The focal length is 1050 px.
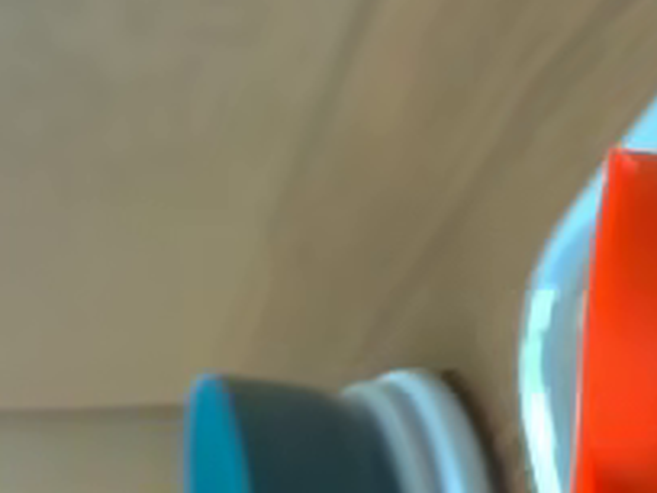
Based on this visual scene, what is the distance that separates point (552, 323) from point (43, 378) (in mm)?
951

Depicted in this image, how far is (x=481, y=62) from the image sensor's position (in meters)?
0.44

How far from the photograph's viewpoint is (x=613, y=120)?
33.5cm

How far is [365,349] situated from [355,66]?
158 millimetres

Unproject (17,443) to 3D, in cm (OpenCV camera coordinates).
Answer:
(-31.9, 21.2, 120.2)

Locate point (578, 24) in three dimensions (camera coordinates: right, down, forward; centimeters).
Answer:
(8.6, -7.7, 35.8)

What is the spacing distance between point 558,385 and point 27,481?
3.480ft

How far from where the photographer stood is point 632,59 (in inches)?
12.70

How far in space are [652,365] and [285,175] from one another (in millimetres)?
677

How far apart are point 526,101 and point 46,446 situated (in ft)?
3.06

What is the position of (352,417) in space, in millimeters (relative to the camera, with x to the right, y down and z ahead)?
(11, 70, 436)

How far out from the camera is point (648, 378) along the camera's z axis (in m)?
0.10

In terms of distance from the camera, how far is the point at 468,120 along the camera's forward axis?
452 millimetres

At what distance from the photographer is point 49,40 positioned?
62.1cm

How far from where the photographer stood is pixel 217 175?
768 mm

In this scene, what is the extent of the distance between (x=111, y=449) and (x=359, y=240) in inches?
28.07

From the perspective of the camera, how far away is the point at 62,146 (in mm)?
721

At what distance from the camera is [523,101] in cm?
40.2
